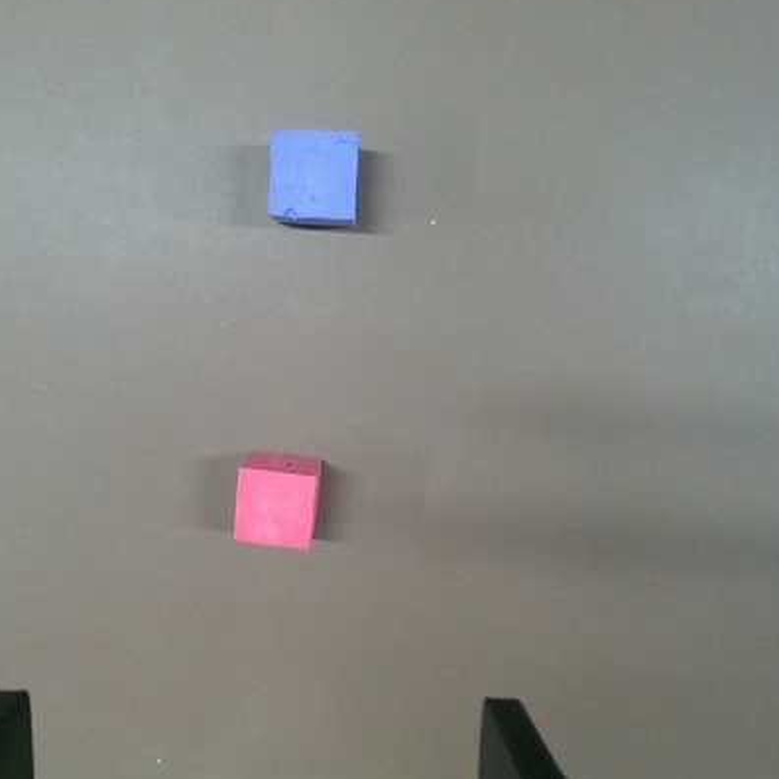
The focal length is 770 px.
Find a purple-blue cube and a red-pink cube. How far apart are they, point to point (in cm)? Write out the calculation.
Purple-blue cube: at (315, 178), depth ≈ 53.0 cm
Red-pink cube: at (280, 500), depth ≈ 57.9 cm
Difference in the image plane ≈ 22.9 cm
Depth difference = 57.9 − 53.0 = 4.9 cm
Distance = √(difference in the image plane² + depth difference²) = √(22.9² + 4.9²) = 23.4 cm
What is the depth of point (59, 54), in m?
0.578
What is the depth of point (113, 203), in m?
0.598
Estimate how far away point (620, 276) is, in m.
0.583
